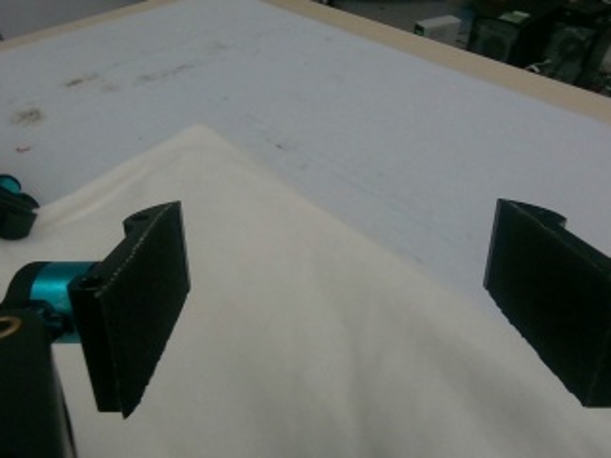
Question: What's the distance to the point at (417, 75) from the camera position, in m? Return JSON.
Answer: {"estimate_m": 0.407}

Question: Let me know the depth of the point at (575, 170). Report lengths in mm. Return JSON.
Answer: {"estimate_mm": 298}

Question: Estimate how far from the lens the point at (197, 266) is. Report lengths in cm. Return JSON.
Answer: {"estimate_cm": 24.0}

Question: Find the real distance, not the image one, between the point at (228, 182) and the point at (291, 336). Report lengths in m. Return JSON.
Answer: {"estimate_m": 0.132}

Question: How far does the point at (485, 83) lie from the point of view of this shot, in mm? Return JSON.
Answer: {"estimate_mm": 393}

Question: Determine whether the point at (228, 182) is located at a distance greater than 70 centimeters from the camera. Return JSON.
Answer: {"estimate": false}

